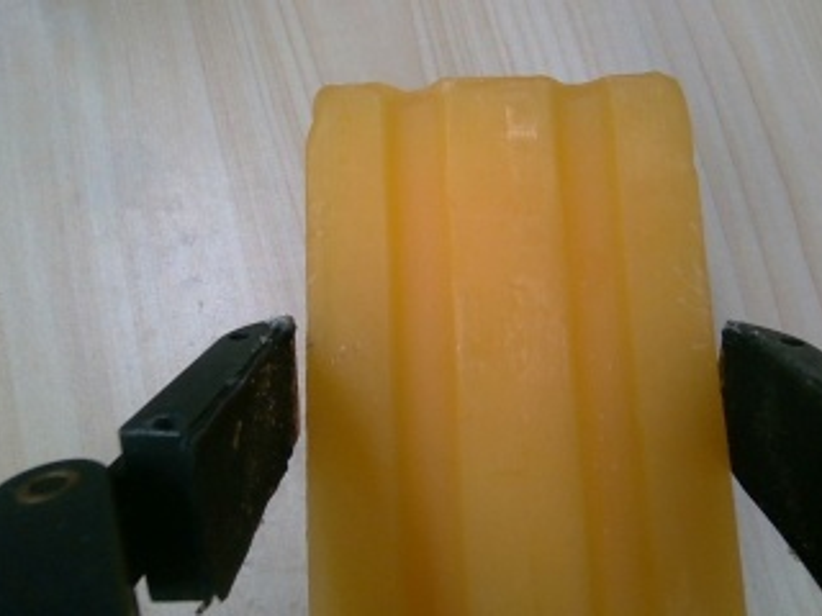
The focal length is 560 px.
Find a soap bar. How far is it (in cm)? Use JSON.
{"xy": [520, 468], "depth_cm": 7.8}
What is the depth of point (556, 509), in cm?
7.7
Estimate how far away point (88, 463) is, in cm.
6.5
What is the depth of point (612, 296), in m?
0.082
